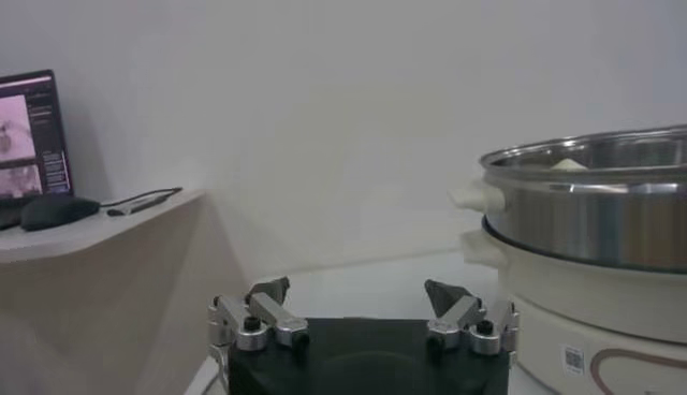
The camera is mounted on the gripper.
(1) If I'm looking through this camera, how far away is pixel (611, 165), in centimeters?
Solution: 44.8 cm
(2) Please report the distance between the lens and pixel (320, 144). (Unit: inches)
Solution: 28.0 in
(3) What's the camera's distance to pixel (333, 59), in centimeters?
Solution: 68.3 cm
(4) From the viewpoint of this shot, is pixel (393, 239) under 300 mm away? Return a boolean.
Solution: false
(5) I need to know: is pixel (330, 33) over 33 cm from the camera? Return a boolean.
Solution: true
